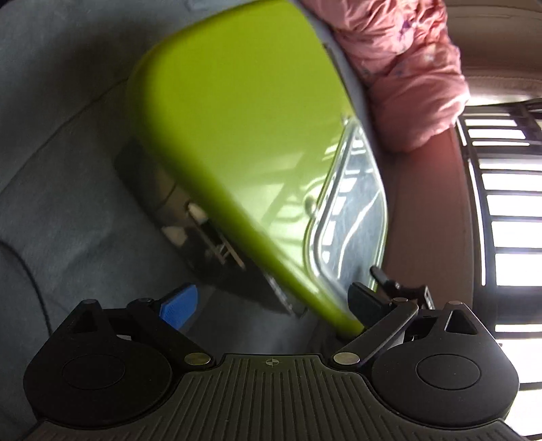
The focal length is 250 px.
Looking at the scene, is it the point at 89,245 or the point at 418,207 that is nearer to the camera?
the point at 89,245

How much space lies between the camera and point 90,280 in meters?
0.200

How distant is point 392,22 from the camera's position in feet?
1.482

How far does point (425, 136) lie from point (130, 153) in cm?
85.5

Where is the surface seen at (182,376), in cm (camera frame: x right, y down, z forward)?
(-2.5, 4.3, 5.9)

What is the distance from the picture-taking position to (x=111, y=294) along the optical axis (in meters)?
0.217

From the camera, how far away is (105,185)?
0.214 metres

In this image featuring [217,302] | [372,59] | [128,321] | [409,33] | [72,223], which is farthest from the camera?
[372,59]

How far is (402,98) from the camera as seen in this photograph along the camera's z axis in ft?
2.251

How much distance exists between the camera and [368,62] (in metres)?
0.672

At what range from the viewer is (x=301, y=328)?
18.37 inches

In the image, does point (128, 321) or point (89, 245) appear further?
point (89, 245)

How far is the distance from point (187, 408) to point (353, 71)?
37.65 inches

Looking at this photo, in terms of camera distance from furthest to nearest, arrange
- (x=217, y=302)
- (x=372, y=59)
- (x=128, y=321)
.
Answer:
(x=372, y=59), (x=217, y=302), (x=128, y=321)

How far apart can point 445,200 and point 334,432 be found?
82.7cm

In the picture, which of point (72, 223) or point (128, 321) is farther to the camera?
point (72, 223)

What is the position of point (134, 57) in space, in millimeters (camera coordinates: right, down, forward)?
(-161, -196, 217)

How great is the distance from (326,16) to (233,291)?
709 mm

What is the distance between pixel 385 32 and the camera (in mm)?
480

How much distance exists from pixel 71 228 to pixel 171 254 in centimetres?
12.2

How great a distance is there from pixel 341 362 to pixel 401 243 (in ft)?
2.248

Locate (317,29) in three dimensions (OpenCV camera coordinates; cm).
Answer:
(13.4, -56.7, 57.0)

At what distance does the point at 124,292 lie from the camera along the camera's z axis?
0.229 meters
